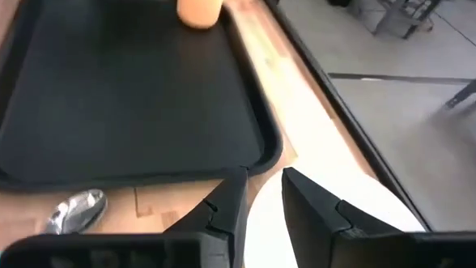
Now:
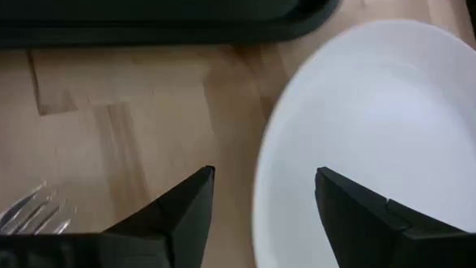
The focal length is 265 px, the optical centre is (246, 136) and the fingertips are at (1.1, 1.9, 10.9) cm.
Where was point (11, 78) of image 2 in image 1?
[126, 200]
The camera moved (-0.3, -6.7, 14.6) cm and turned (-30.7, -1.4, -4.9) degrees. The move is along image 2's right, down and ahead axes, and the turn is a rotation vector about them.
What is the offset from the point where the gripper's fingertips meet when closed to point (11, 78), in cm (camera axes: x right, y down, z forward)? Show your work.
In image 1: (126, 200)
Lens distortion: small
Corrected for the turn = (126, 200) rotated by (30.7, 1.4, 4.9) degrees = (132, 44)
Disparity in x = 132 − 11 = 121 px
Pixels from centre = 132 − 246 = -114 px
Depth = (focal length × move right − pixels from centre × move ahead) / disparity = (265 × (-0.3) − (-114) × 14.6) / 121 = (-79.5 − (-1664.4)) / 121 = 1584.9 / 121 = 13.1 cm
Right of the camera ≈ -11.8 cm
Down from the camera ≈ -2.9 cm
From the fingertips = (right, down, depth) − fingertips = (-11.8, -2.9, 13.1) − (1.1, 1.9, 10.9) = (-12.9, -4.8, 2.2) cm
Is that point where the fingertips would close? no
